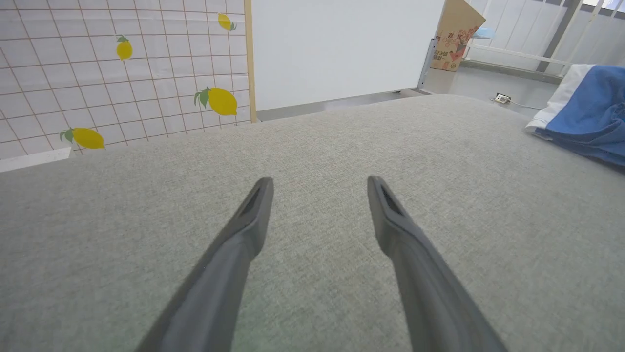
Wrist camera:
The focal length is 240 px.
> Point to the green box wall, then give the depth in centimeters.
Not in the image.
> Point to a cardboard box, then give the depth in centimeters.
(459, 34), 219.9 centimeters
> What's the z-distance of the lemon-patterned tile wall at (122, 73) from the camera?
Approximately 53.9 centimeters.
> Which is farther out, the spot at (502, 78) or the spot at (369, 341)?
The spot at (502, 78).
